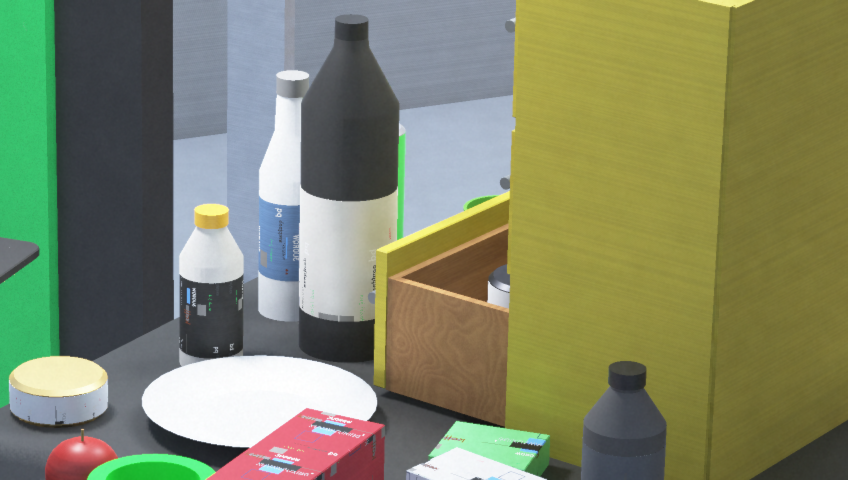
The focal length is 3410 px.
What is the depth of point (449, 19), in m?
6.810
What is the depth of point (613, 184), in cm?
278.2
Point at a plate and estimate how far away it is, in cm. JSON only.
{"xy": [251, 397], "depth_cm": 299.6}
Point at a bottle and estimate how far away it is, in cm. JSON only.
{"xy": [345, 195], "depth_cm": 303.2}
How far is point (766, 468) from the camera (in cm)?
288.6
